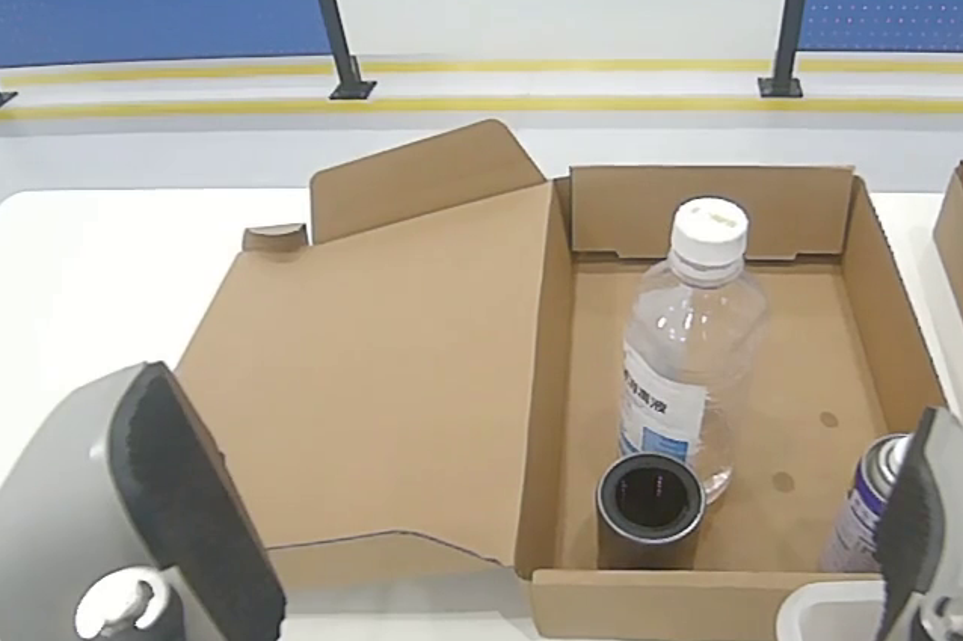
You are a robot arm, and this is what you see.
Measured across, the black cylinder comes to 0.050 m.
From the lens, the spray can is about 0.316 m away.
